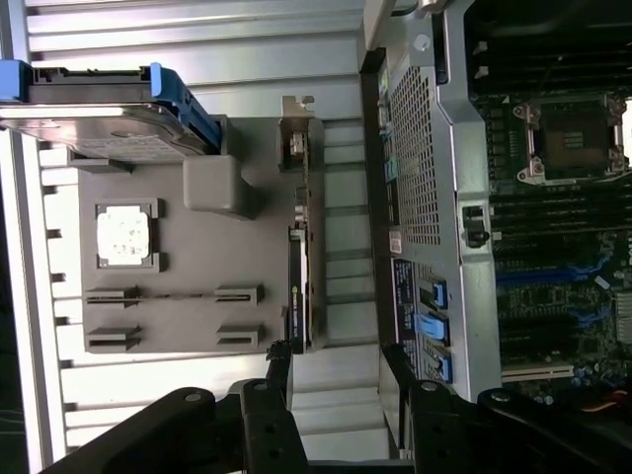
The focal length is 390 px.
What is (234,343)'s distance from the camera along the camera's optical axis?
0.328 meters

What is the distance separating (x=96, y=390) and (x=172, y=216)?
0.178 meters

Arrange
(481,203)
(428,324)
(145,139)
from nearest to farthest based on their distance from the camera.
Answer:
(481,203), (428,324), (145,139)

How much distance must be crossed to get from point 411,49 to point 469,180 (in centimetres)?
7.5

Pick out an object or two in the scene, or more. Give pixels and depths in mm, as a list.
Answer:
- card [301, 257]: 274 mm

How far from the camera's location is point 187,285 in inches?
13.71

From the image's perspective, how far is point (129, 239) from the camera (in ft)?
1.086

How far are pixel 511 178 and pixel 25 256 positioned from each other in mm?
439

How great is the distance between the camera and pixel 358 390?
0.359 metres

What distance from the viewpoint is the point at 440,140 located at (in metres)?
0.198

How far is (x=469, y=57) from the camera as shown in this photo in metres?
0.325

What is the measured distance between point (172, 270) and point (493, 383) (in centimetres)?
27.1

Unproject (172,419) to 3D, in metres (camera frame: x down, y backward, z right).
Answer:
(0.041, -0.089, -0.033)

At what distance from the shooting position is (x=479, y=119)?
0.608 feet

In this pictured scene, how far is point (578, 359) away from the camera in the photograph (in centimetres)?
34.1

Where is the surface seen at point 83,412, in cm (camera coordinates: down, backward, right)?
(15.9, -35.9, -21.6)

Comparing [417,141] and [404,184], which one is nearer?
[417,141]

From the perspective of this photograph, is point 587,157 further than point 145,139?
Yes
